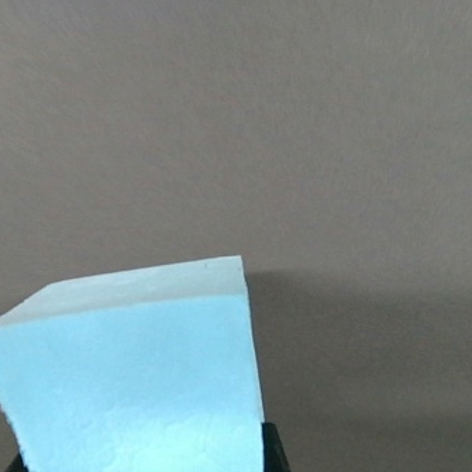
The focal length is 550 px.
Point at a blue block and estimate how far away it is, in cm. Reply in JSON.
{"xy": [126, 381], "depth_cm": 12.4}
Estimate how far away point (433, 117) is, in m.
0.204
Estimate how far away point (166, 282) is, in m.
0.146
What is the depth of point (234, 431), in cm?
12.7
